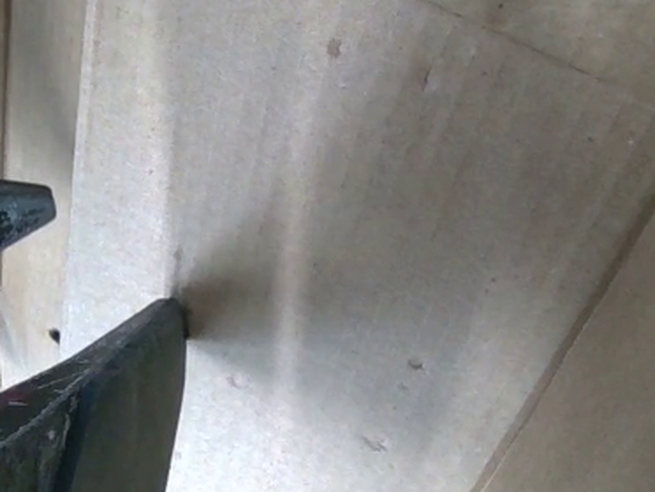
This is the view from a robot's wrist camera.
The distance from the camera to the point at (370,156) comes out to 0.127 meters.
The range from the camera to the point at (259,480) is 0.169 meters.
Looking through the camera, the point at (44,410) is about 0.092 meters away.
